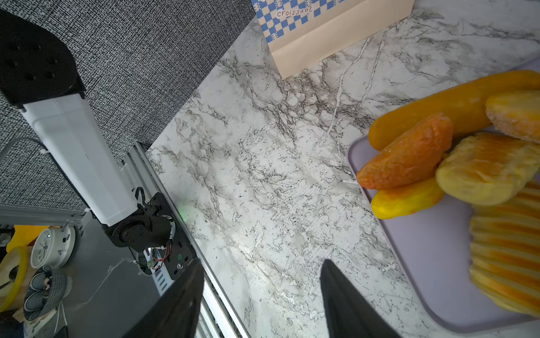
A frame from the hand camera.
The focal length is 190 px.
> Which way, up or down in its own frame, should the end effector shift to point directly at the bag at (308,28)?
Up
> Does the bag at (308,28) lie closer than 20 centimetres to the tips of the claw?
No
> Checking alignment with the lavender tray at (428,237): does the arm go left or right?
Right
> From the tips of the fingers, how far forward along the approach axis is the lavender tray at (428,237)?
5.2 inches
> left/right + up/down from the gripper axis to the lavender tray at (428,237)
Right by 9.4 inches; down by 4.8 inches
